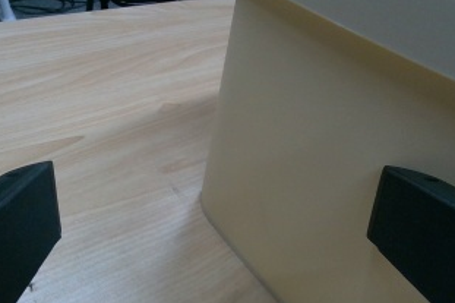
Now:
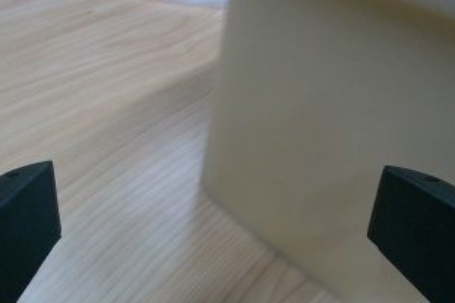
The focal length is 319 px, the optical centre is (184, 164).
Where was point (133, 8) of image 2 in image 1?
hidden
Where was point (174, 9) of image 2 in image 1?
hidden
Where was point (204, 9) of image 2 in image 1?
hidden
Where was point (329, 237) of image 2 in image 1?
out of view
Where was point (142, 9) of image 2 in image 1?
hidden
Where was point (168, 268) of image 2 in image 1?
out of view
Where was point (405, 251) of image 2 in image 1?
on the gripper
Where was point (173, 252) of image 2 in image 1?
out of view
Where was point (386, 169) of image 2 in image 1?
on the gripper
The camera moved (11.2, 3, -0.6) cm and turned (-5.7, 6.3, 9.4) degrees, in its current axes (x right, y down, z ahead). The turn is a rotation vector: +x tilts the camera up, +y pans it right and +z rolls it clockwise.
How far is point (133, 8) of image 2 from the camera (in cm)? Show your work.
Same point in image 1: hidden, so can't triangulate
Depth ≈ 31.9 cm
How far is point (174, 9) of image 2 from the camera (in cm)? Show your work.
Same point in image 1: hidden, so can't triangulate
Depth ≈ 32.6 cm
